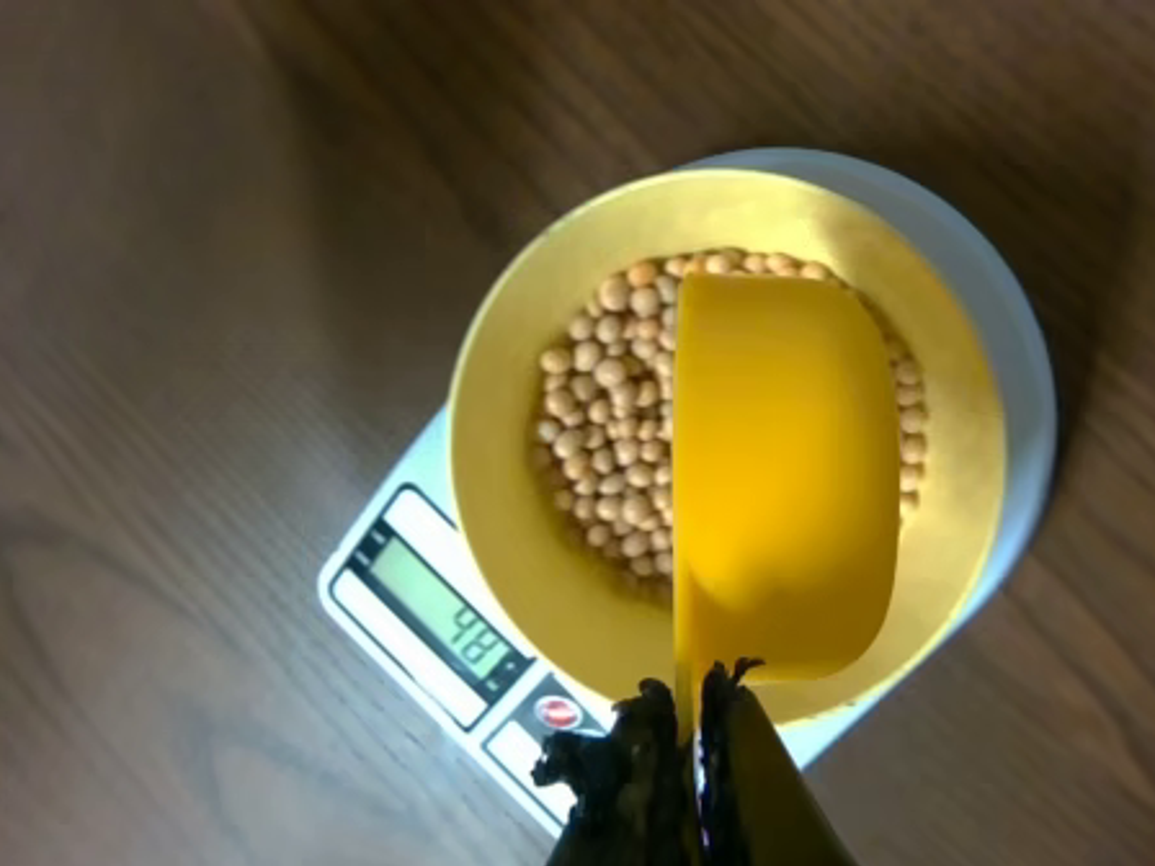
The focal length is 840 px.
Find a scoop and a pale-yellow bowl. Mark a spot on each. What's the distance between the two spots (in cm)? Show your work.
Scoop: pixel (785, 400), depth ≈ 11.1 cm
Pale-yellow bowl: pixel (596, 630), depth ≈ 20.2 cm
Offset across the image ≈ 5.9 cm
Depth offset = 20.2 − 11.1 = 9.1 cm
Straight-line distance = √(offset across the image² + depth offset²) = √(5.9² + 9.1²) = 10.8 cm
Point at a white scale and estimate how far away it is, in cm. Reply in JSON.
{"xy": [406, 596], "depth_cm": 27.0}
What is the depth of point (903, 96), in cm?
23.5
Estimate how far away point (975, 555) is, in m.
0.166
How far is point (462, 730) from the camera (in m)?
0.274
